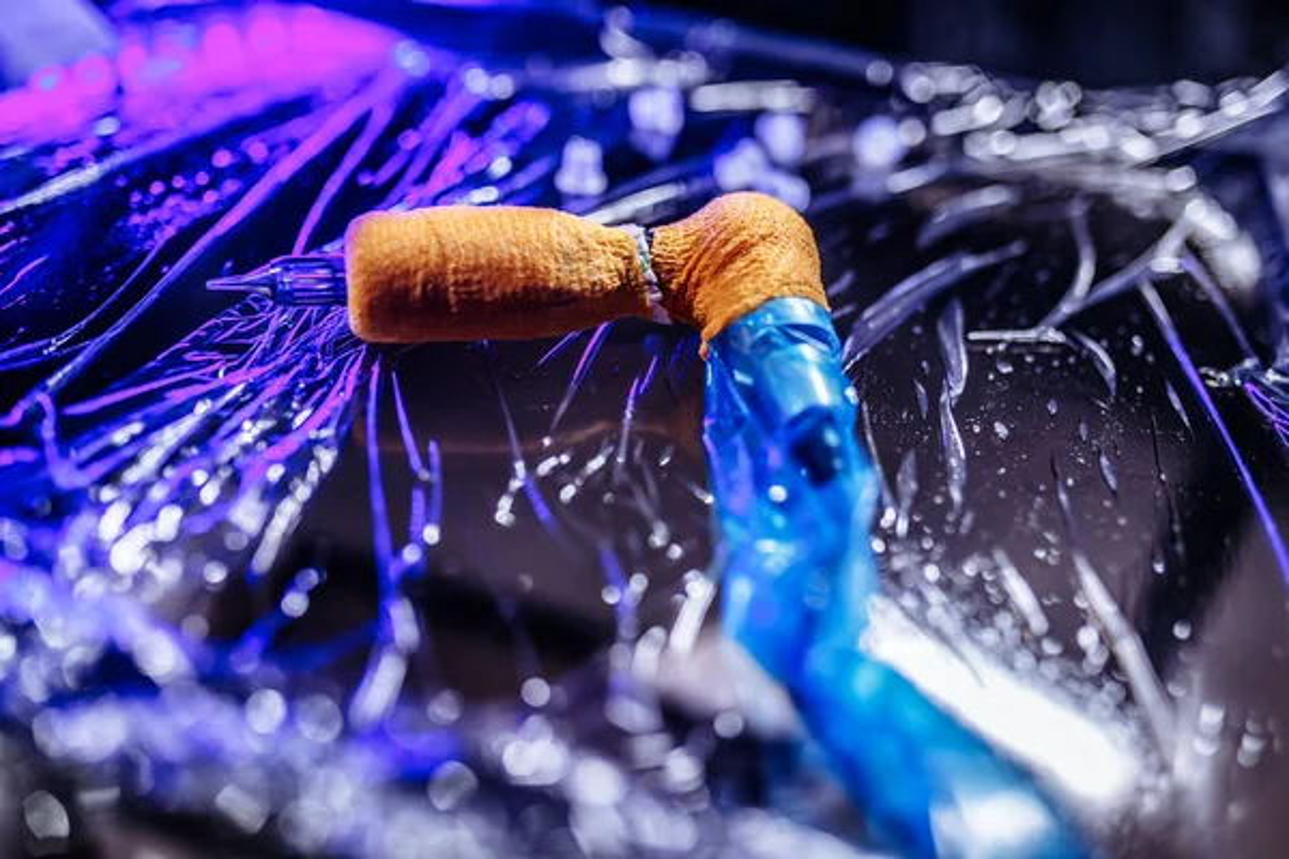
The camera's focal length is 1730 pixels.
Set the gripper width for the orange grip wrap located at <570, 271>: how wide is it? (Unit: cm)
Best guess: 2.6 cm.
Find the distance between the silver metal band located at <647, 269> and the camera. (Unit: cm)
41.6 cm.
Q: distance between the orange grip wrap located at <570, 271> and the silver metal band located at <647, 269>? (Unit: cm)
It comes to 2.2 cm.
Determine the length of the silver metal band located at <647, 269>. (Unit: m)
It comes to about 0.025 m.
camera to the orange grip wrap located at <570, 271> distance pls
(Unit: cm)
Depth: 40.3 cm.
